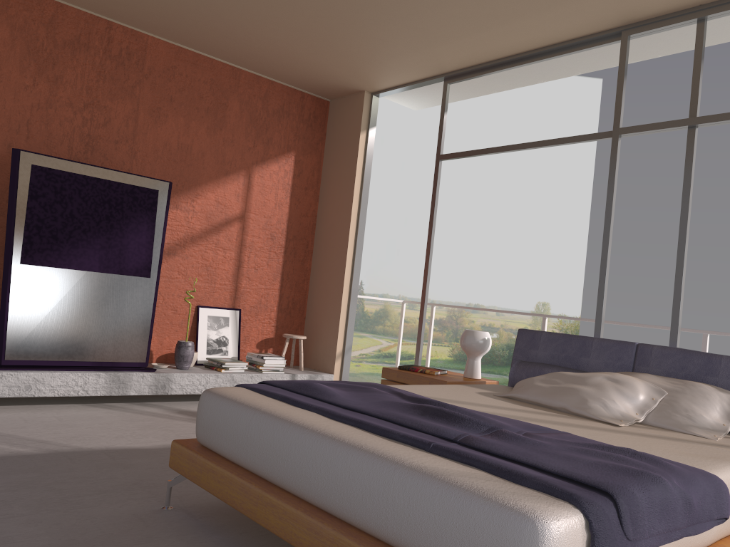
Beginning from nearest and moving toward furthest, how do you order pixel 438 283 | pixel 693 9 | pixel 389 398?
pixel 389 398 → pixel 693 9 → pixel 438 283

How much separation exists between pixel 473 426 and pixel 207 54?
15.8 feet

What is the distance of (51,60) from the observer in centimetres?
503

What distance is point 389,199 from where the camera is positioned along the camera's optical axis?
76.9ft

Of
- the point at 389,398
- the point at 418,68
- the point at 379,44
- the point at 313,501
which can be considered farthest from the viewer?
the point at 418,68

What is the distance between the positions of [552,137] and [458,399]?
72.9 feet

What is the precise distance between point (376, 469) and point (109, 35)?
15.7 ft

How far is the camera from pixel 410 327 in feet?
76.4

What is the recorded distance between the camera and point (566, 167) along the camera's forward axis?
23.7 metres

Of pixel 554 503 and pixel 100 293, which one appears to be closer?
pixel 554 503

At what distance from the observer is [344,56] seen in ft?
18.3

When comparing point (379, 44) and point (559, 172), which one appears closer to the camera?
point (379, 44)

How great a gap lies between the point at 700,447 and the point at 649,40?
324 centimetres

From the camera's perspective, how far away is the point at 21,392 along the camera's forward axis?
4.45m

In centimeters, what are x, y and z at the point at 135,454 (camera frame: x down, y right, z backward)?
(105, -133, -368)

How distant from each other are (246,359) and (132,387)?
1292mm

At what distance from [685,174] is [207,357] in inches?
167

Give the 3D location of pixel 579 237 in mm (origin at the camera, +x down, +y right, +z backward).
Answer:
(-1345, 8002, -23614)

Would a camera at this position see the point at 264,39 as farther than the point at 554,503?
Yes

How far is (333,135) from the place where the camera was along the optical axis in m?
6.74

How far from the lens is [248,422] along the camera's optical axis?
2489 millimetres

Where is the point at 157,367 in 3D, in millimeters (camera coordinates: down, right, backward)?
(795, -1762, -5361)

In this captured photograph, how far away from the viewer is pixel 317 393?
2796mm
